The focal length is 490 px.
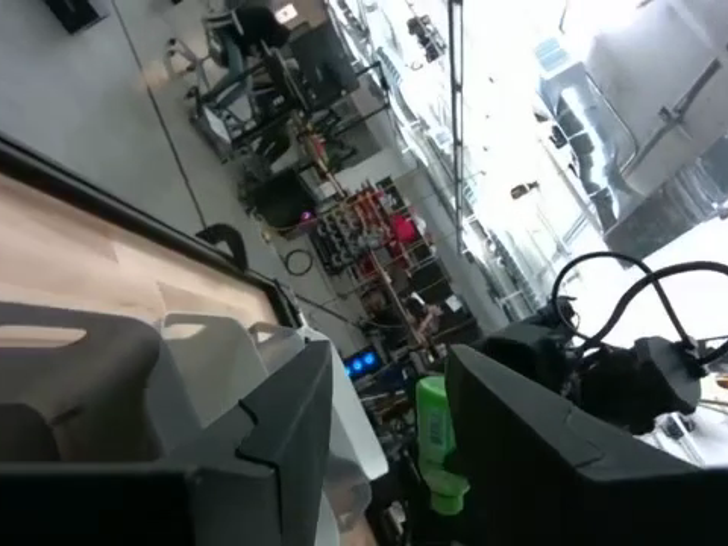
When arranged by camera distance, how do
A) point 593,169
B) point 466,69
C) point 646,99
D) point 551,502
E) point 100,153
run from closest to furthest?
point 551,502 → point 100,153 → point 646,99 → point 593,169 → point 466,69

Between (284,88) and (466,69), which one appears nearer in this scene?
(284,88)

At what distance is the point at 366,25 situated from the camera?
14.675ft

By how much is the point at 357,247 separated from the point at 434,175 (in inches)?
39.33

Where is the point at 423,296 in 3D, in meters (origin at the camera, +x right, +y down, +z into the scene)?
(0.509, 0.203, 4.240)

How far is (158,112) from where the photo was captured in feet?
9.390

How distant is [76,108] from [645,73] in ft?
9.666

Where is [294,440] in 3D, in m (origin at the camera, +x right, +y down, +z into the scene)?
(-0.009, 0.023, 0.066)

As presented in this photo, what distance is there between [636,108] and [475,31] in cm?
135.3

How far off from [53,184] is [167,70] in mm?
3449

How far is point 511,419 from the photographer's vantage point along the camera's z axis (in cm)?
7.4

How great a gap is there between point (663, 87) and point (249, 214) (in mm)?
2618

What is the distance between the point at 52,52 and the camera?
211.1 centimetres

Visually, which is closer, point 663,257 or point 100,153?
point 100,153

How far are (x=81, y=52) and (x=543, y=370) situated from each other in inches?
108.20

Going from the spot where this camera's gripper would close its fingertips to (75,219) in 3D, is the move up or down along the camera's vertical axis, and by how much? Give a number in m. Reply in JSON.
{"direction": "up", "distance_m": 0.071}

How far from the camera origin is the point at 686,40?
2.446 m

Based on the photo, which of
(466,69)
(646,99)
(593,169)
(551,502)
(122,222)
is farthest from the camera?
(466,69)

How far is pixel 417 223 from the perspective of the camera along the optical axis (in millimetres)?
4296

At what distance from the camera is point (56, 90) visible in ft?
6.545

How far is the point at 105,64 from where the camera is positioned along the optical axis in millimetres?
2534

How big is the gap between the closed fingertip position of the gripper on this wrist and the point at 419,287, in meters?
4.167

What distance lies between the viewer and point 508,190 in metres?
4.488

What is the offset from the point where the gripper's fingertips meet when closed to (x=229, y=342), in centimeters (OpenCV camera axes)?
(-12.1, 3.9, 30.5)

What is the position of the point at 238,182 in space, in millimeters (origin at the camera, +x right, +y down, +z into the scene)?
(-926, -664, 3597)

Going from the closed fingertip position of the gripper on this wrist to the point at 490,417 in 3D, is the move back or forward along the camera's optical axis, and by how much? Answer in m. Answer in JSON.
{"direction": "back", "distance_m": 0.028}

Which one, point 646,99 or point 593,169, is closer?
point 646,99
